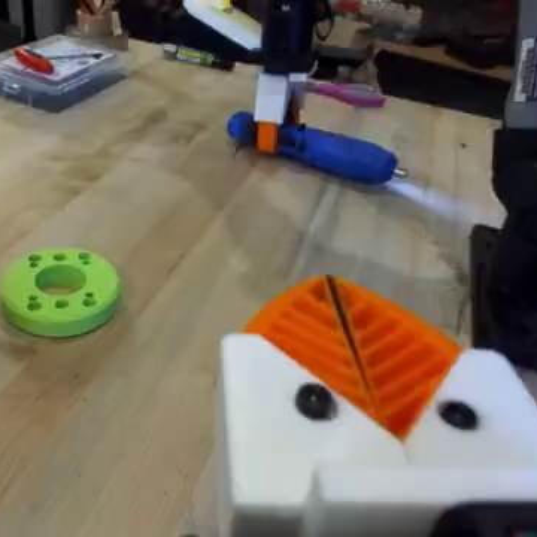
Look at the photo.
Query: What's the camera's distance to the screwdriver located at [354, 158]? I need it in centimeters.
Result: 61.3 centimeters
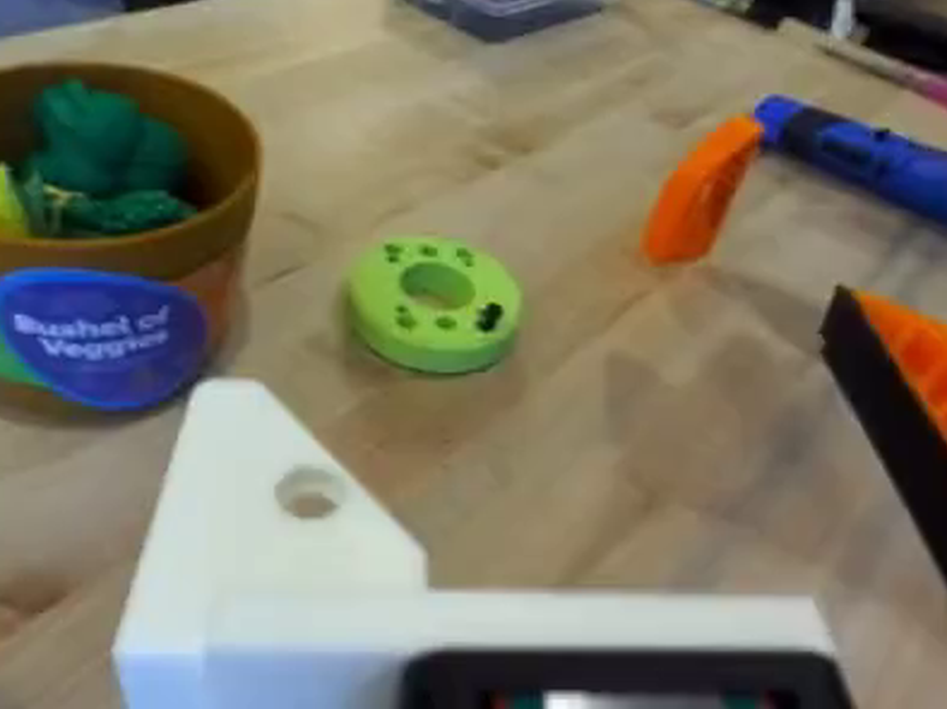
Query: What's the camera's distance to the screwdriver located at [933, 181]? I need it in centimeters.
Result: 60.5 centimeters
